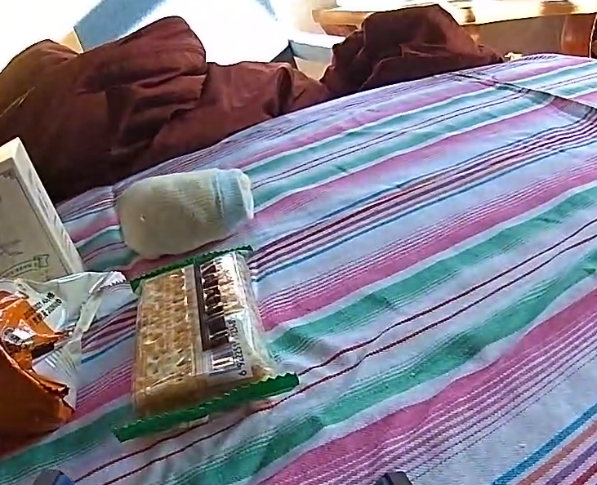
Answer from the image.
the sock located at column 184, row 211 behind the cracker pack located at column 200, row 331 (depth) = 7.2 cm
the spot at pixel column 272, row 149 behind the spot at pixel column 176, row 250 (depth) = 11.6 cm
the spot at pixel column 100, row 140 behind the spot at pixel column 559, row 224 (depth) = 15.7 cm
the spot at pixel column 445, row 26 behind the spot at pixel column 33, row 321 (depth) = 31.4 cm
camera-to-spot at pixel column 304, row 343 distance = 18.7 cm
